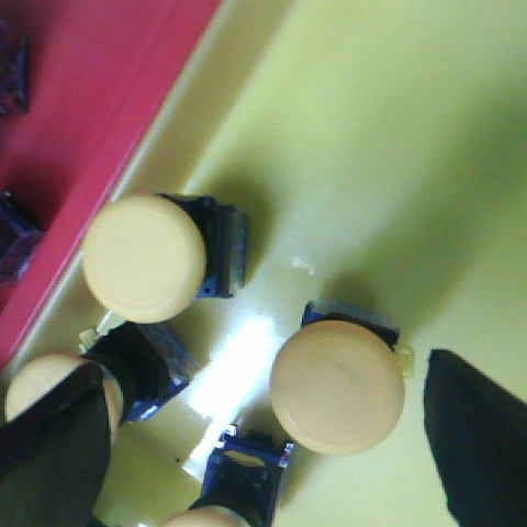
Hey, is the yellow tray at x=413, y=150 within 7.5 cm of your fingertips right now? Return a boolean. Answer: false
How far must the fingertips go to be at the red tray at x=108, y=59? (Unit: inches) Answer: 7 in
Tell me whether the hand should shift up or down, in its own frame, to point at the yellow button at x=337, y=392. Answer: down
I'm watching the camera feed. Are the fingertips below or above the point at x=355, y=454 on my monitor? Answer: above
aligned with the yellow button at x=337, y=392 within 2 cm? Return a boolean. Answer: false
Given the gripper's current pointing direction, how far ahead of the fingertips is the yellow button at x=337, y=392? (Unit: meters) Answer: 0.04 m
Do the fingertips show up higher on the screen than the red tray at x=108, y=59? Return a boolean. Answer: false
